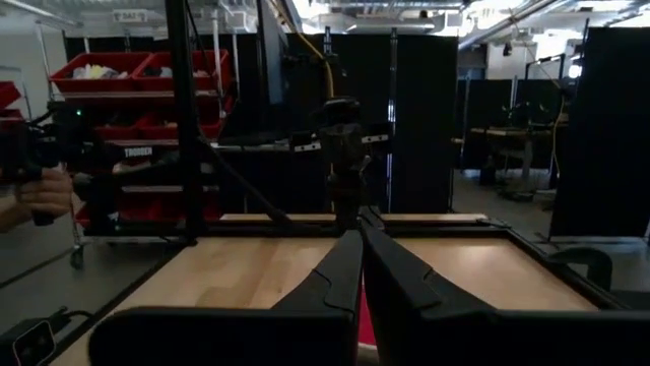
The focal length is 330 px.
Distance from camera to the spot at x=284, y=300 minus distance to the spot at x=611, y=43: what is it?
Around -109.4 inches
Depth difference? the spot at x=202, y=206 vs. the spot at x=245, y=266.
Around 5.7 inches
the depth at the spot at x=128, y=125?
Around 93.1 inches
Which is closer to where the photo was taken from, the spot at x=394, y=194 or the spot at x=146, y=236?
The spot at x=146, y=236
